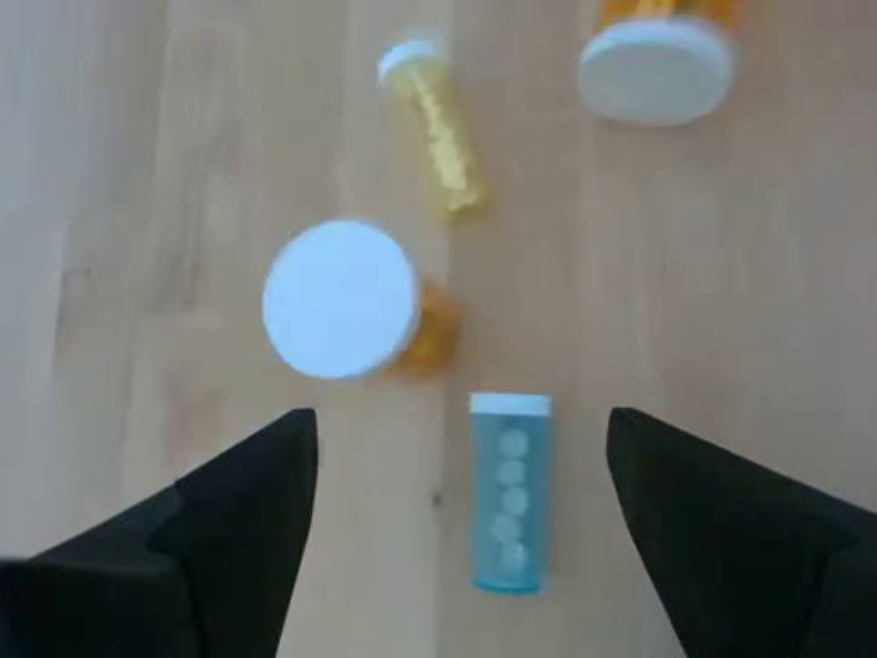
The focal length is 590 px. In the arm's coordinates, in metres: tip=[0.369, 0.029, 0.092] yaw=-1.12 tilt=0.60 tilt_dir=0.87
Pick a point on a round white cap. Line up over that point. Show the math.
Round white cap: pixel (340, 304)
Where the gripper would land: (515, 443)
Gap right in the picture ≈ -0.041 m
Gap up in the picture ≈ 0.037 m
Picture right, in the arm's axes = (cos(yaw), sin(yaw)) = (cos(-1.12), sin(-1.12)) = (0.436, -0.900)
Picture up, in the arm's axes = (-sin(yaw), cos(yaw)) = (0.900, 0.436)
Move = gap right * picture right + gap up * picture up = -0.041 * (0.436, -0.900) + 0.037 * (0.900, 0.436) = (0.015, 0.053) m
Goal = tip + move = (0.369, 0.029) + (0.015, 0.053) = (0.384, 0.082) m
Distance to move = sqrt(0.015^2 + 0.053^2) = 0.055 m
Lined up already (within 0.02 m)? 0.055 >= 0.02, so no
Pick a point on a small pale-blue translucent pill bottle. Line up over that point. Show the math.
Small pale-blue translucent pill bottle: pixel (510, 413)
Where the gripper would land: (515, 443)
Gap right in the picture ≈ -0.001 m
Gap up in the picture ≈ 0.008 m
Picture right, in the arm's axes = (cos(yaw), sin(yaw)) = (cos(-1.12), sin(-1.12)) = (0.436, -0.900)
Picture up, in the arm's axes = (-sin(yaw), cos(yaw)) = (0.900, 0.436)
Move = gap right * picture right + gap up * picture up = -0.001 * (0.436, -0.900) + 0.008 * (0.900, 0.436) = (0.007, 0.004) m
Goal = tip + move = (0.369, 0.029) + (0.007, 0.004) = (0.376, 0.033) m
Distance to move = sqrt(0.007^2 + 0.004^2) = 0.008 m
Lined up already (within 0.02 m)? 0.008 < 0.02, so yes
